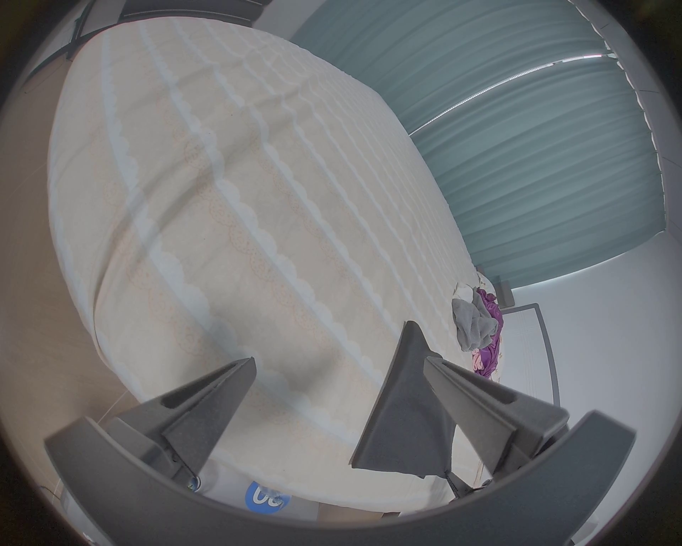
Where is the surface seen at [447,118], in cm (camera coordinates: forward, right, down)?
(99.1, 79.9, -115.3)

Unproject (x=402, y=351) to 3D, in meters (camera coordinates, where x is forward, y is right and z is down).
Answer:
(0.239, 0.087, 0.110)

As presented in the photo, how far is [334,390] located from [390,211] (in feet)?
1.067

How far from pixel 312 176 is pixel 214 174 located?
0.124 meters

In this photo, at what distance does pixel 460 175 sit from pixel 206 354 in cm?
171.8

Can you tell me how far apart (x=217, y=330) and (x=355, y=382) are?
0.483 feet

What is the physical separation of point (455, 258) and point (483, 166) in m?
1.009

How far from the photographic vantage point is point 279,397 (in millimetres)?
126

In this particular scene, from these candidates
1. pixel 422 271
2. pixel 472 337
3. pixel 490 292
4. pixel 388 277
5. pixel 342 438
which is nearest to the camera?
pixel 342 438

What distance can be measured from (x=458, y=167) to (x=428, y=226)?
1139mm

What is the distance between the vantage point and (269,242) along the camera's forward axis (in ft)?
0.521

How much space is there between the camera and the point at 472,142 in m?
1.001

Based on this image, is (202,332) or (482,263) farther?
(482,263)

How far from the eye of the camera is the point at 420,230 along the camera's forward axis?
0.454 meters

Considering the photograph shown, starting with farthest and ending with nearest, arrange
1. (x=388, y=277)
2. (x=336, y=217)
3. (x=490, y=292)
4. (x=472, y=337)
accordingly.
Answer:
(x=490, y=292), (x=472, y=337), (x=388, y=277), (x=336, y=217)

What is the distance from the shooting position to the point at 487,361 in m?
0.564

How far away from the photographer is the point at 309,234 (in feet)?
0.639

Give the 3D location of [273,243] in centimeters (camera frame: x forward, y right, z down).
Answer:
(16.2, -6.1, -2.7)

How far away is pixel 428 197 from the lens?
0.671 m

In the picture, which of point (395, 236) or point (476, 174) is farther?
point (476, 174)

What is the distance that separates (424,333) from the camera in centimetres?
32.2

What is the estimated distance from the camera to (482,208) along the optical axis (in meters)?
1.229

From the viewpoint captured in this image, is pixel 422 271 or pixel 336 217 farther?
pixel 422 271
